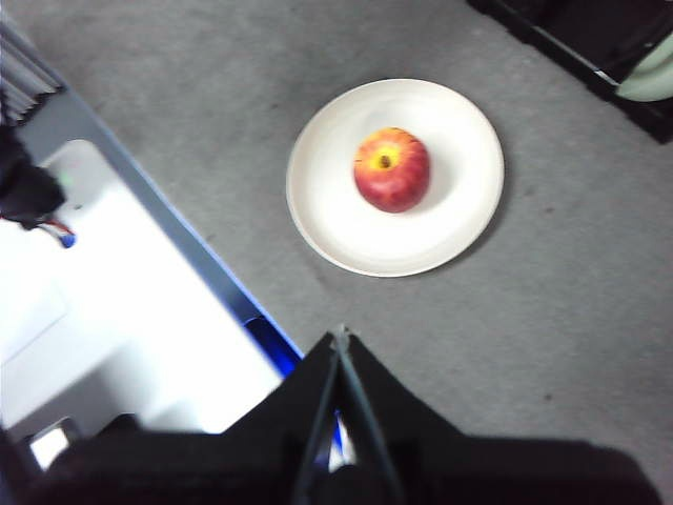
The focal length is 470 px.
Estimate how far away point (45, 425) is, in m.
0.448
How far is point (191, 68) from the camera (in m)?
0.541
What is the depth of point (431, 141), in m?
0.467
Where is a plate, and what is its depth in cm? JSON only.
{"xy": [347, 221], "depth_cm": 46.0}
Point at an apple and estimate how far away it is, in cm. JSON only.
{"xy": [391, 169], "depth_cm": 40.5}
